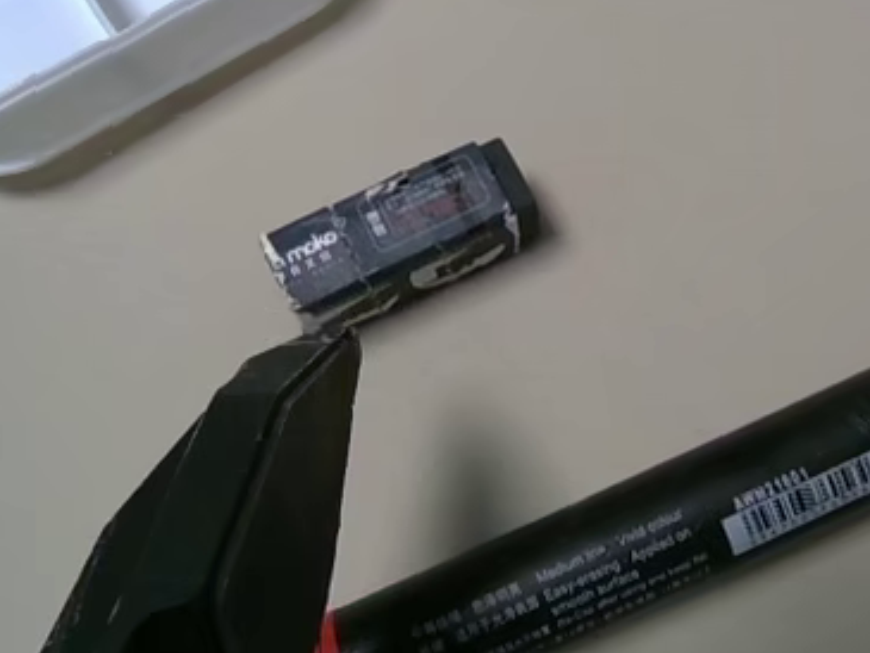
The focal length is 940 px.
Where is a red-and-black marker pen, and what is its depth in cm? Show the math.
Location: (778, 480)
Edges: (567, 508), (617, 619)
Size in pixels = sqrt((617 - 567)^2 + (619 - 508)^2) = 122 px
Real size: about 1.7 cm
Distance = focal length * real size / size in pixels = 940 * 1.7 / 122 = 13.1 cm
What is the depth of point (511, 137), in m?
0.171
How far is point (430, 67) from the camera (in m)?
0.177
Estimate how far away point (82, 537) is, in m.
0.148
